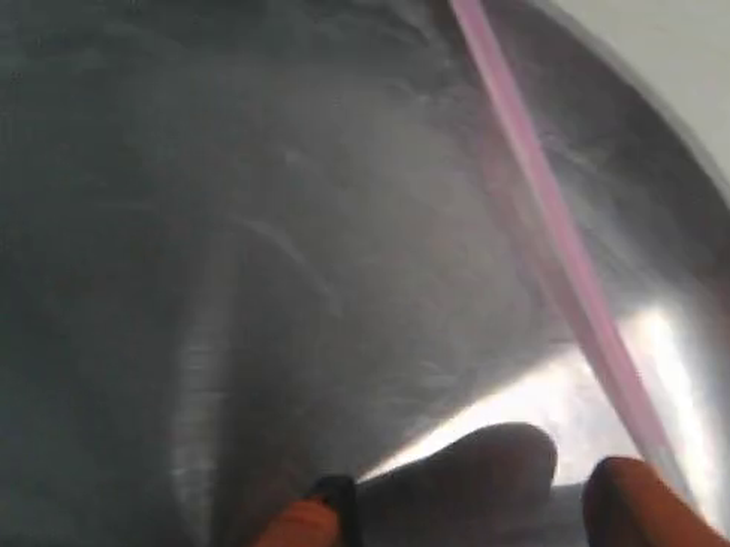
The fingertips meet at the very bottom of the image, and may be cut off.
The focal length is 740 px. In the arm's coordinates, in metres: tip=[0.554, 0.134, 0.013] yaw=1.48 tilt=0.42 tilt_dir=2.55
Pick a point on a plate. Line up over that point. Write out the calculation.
Plate: pixel (223, 224)
Where the gripper would land: (437, 485)
Error right in the image ≈ -0.043 m
Error up in the image ≈ 0.051 m
Image right, in the arm's axes = (cos(yaw), sin(yaw)) = (cos(1.48), sin(1.48)) = (0.091, 0.996)
Image up, in the arm's axes = (-sin(yaw), cos(yaw)) = (-0.996, 0.091)
Move = error right × image right + error up × image up = -0.043 × (0.091, 0.996) + 0.051 × (-0.996, 0.091) = (-0.055, -0.038) m
New position = tip + move = (0.554, 0.134) + (-0.055, -0.038) = (0.499, 0.096) m
Distance to move = √((-0.055)² + (-0.038)²) = 0.067 m
Lined up to begin with (within 0.02 m)? 0.067 ≥ 0.02, so no
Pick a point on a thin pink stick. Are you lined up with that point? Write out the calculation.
Thin pink stick: pixel (545, 209)
Where the gripper would land: (437, 485)
Error right in the image ≈ 0.023 m
Error up in the image ≈ 0.058 m
Image right, in the arm's axes = (cos(yaw), sin(yaw)) = (cos(1.48), sin(1.48)) = (0.091, 0.996)
Image up, in the arm's axes = (-sin(yaw), cos(yaw)) = (-0.996, 0.091)
Move = error right × image right + error up × image up = 0.023 × (0.091, 0.996) + 0.058 × (-0.996, 0.091) = (-0.056, 0.028) m
New position = tip + move = (0.554, 0.134) + (-0.056, 0.028) = (0.498, 0.162) m
Distance to move = √((-0.056)² + 0.028²) = 0.063 m
Lined up (within 0.02 m)? 0.063 ≥ 0.02, so no
